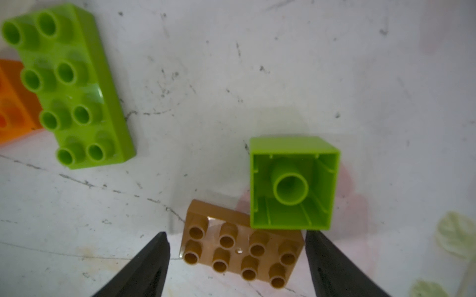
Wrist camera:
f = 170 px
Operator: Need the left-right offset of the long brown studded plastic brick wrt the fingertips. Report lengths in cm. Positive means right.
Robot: -0.8
